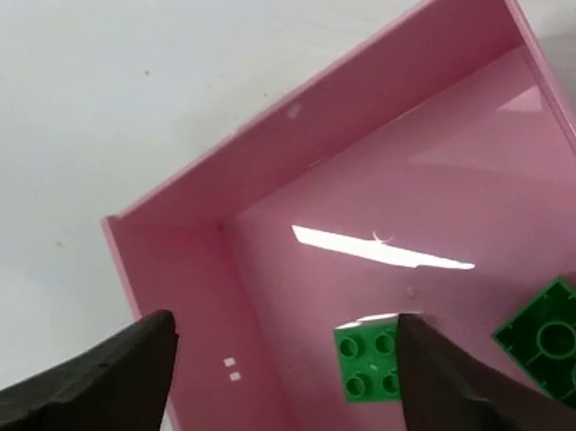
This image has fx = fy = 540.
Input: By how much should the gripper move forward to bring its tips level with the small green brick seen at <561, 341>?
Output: 16 millimetres
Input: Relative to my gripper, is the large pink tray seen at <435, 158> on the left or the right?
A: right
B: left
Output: A
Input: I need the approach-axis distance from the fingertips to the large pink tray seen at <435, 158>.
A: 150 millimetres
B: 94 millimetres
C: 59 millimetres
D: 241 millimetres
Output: B
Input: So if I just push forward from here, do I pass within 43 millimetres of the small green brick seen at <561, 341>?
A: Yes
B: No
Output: B
